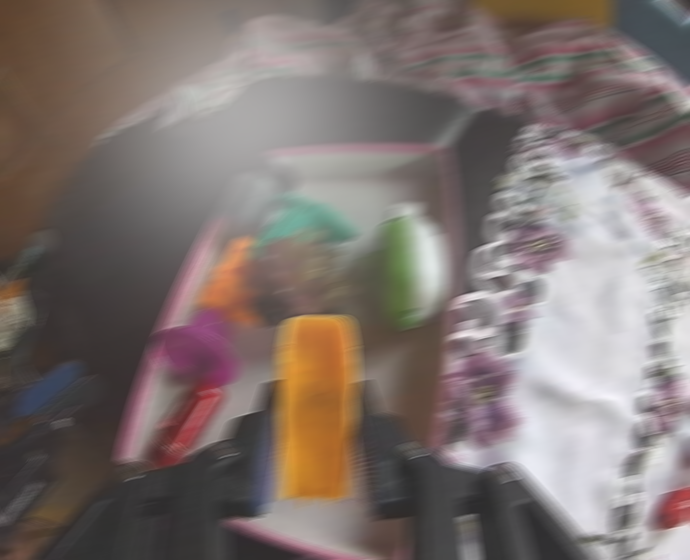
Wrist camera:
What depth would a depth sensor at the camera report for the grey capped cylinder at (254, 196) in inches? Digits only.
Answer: 9.4
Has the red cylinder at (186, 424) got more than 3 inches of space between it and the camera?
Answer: yes
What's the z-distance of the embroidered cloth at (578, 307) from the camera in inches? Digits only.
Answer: 7.4
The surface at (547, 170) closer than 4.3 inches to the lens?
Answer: no
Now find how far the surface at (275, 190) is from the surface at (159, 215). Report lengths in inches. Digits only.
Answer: 7.4
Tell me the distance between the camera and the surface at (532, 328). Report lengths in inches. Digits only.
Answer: 7.4
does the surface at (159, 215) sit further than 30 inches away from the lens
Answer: no
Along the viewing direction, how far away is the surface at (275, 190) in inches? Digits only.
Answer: 9.8
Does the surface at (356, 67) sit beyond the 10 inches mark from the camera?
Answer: yes
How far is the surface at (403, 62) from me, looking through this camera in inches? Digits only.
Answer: 19.6
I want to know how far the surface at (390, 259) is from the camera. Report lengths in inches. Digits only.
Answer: 6.6
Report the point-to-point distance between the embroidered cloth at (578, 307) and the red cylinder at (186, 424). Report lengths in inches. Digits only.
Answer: 11.3
